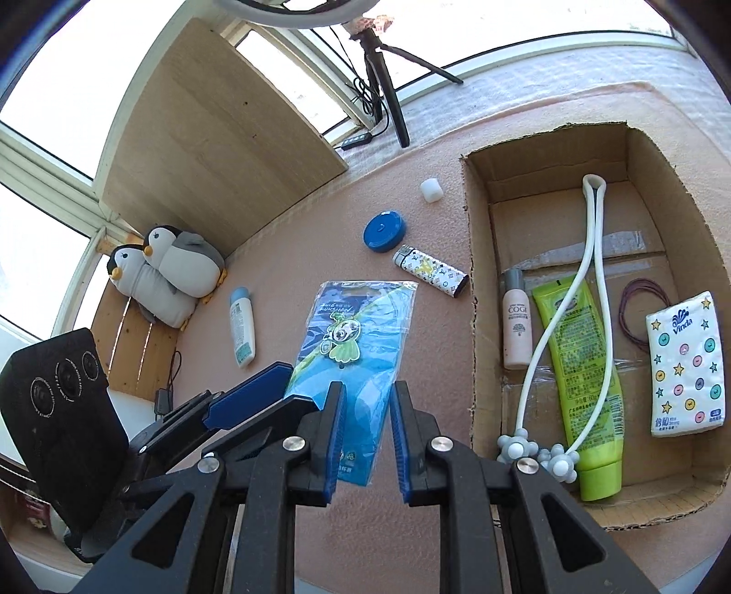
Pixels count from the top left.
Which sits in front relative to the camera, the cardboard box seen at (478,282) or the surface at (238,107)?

cardboard box seen at (478,282)

